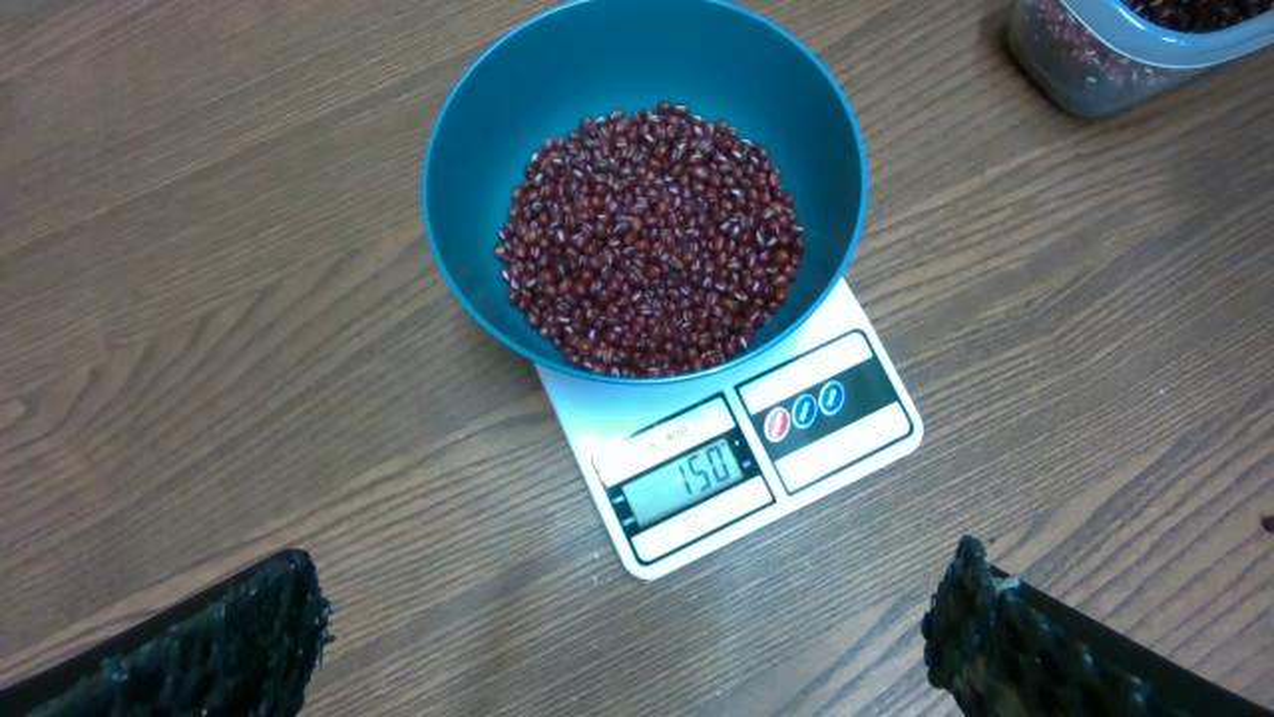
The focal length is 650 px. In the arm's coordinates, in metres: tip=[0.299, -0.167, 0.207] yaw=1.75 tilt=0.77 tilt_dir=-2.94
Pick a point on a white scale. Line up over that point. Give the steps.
White scale: at (713, 451)
Where the gripper would land: (648, 578)
Error right in the picture ≈ 0.030 m
Error up in the picture ≈ 0.055 m
Picture right, in the arm's axes = (cos(yaw), sin(yaw)) = (cos(1.75), sin(1.75)) = (-0.178, 0.984)
Picture up, in the arm's axes = (-sin(yaw), cos(yaw)) = (-0.984, -0.178)
Move = error right · picture right + error up · picture up = 0.030 · (-0.178, 0.984) + 0.055 · (-0.984, -0.178) = (-0.059, 0.020) m
Goal = tip + move = (0.299, -0.167) + (-0.059, 0.020) = (0.240, -0.147) m
Distance to move = √((-0.059)² + 0.020²) = 0.062 m
Lined up before moving (within 0.02 m)? 0.062 ≥ 0.02, so no
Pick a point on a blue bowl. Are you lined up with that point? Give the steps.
Blue bowl: at (604, 56)
Where the gripper would land: (648, 578)
Error right in the picture ≈ -0.019 m
Error up in the picture ≈ 0.221 m
Picture right, in the arm's axes = (cos(yaw), sin(yaw)) = (cos(1.75), sin(1.75)) = (-0.178, 0.984)
Picture up, in the arm's axes = (-sin(yaw), cos(yaw)) = (-0.984, -0.178)
Move = error right · picture right + error up · picture up = -0.019 · (-0.178, 0.984) + 0.221 · (-0.984, -0.178) = (-0.214, -0.058) m
Goal = tip + move = (0.299, -0.167) + (-0.214, -0.058) = (0.085, -0.225) m
Distance to move = √((-0.214)² + (-0.058)²) = 0.222 m
Lined up (within 0.02 m)? 0.222 ≥ 0.02, so no
